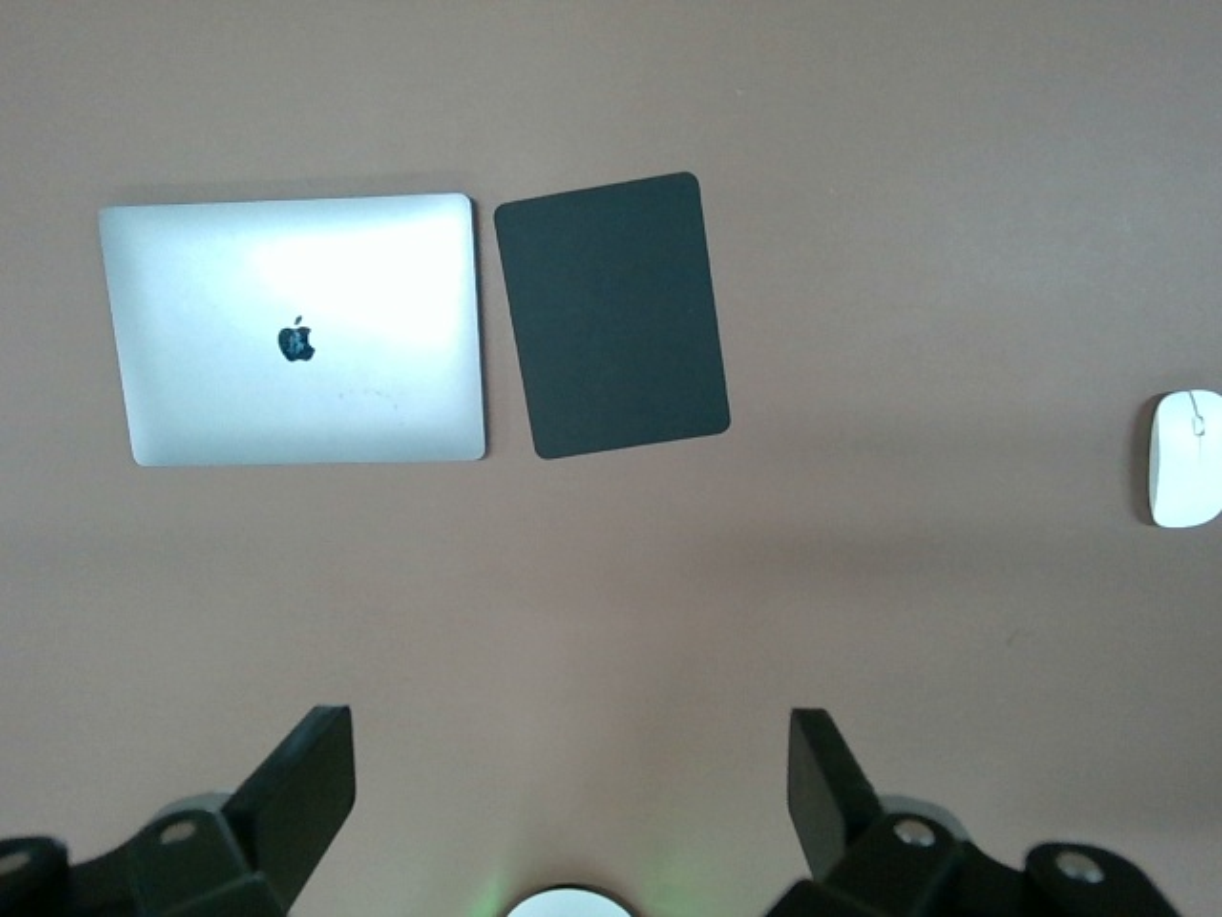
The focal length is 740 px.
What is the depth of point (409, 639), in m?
0.653
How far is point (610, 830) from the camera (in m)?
0.680
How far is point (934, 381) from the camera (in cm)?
60.0
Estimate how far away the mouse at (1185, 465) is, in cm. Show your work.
Real size ≈ 11.0 cm
Endpoints: (1185, 390), (1185, 526)
Size in the image = 526 − 390 = 136 px
Distance from the camera = focal length × real size / size in the image = 740 × 11.0 / 136 = 59.9 cm
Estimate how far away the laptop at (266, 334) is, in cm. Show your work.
Real size ≈ 30.4 cm
Endpoints: (118, 340), (478, 326)
Size in the image = √((478 − 118)² + (340 − 326)²) = 360 px
Distance from the camera = focal length × real size / size in the image = 740 × 30.4 / 360 = 62.5 cm
